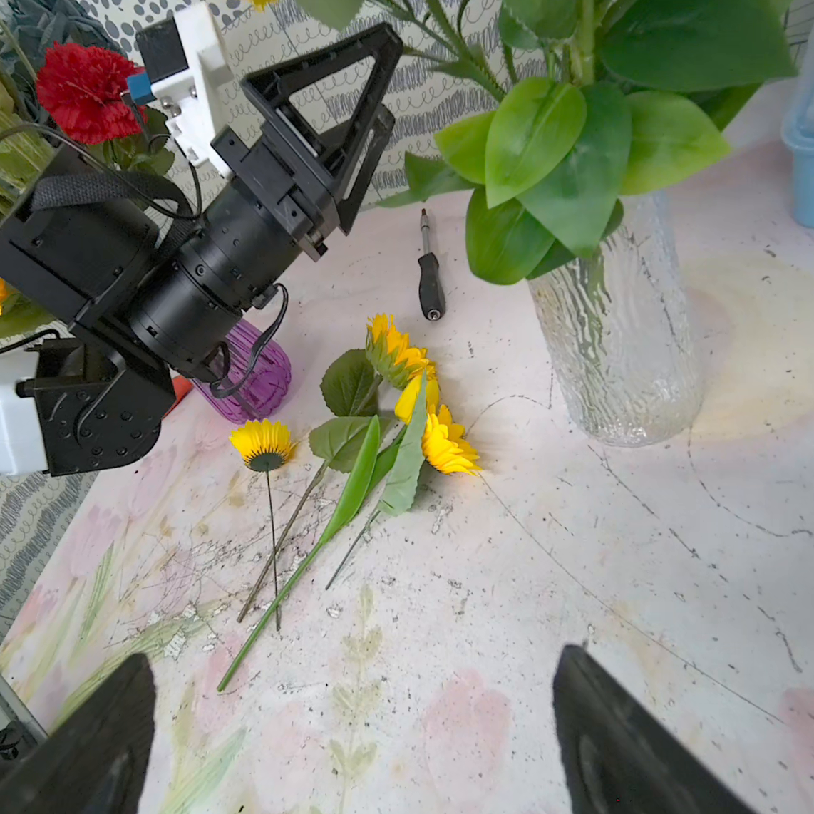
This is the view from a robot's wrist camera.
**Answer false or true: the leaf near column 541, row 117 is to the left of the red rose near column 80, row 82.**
false

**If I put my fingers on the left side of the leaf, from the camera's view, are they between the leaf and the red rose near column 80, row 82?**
yes

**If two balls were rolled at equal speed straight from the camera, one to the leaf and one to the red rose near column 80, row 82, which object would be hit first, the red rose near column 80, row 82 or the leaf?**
the leaf

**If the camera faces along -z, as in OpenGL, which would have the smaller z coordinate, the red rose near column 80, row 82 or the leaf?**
the red rose

